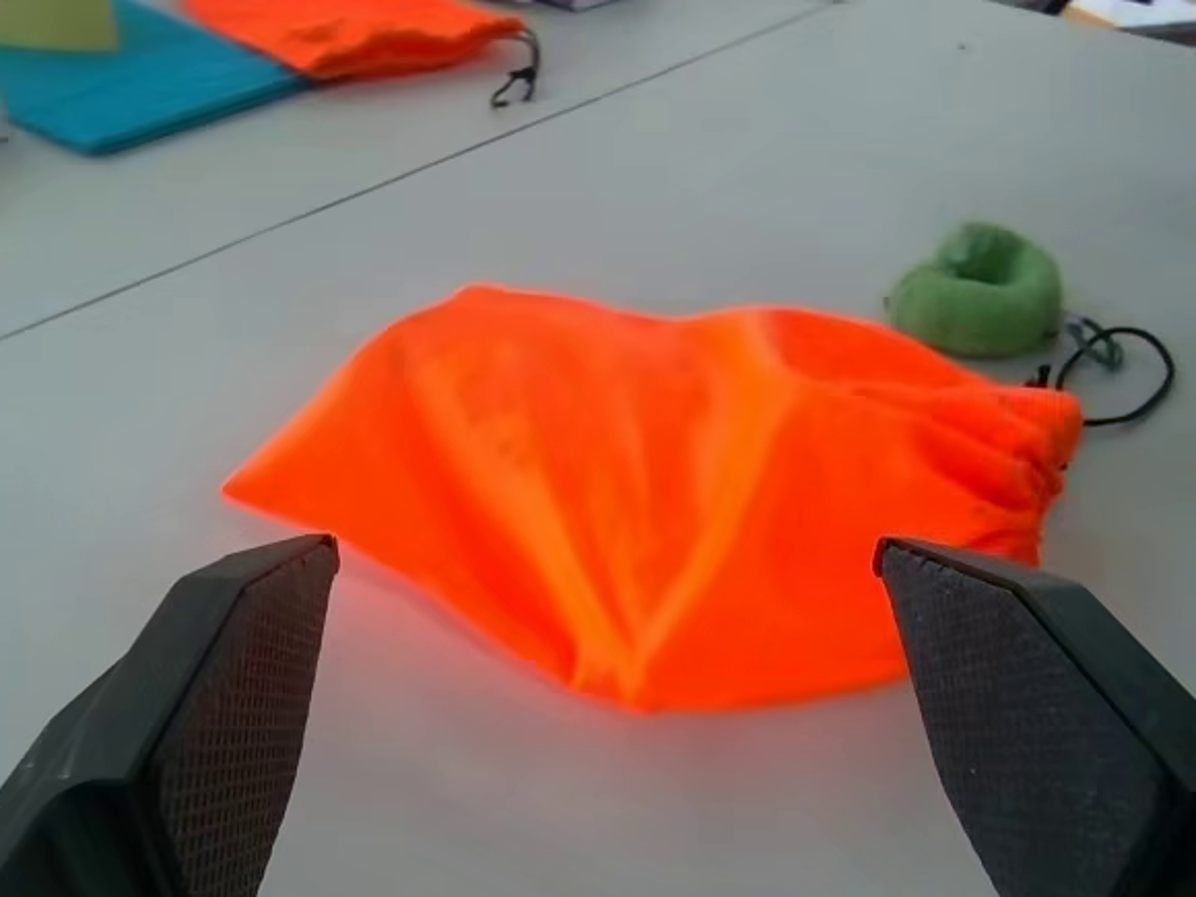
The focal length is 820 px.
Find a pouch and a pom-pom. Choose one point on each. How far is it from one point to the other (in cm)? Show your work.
Pouch: pixel (702, 485), depth ≈ 17.8 cm
Pom-pom: pixel (974, 289), depth ≈ 27.0 cm
Gap in the image plane ≈ 13.0 cm
Depth gap = 27.0 - 17.8 = 9.2 cm
Straight-line distance = sqrt(gap in the image plane^2 + depth gap^2) = sqrt(13.0^2 + 9.2^2) = 15.9 cm
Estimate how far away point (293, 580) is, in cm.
8.8
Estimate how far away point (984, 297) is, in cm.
26.8
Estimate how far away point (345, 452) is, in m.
0.19
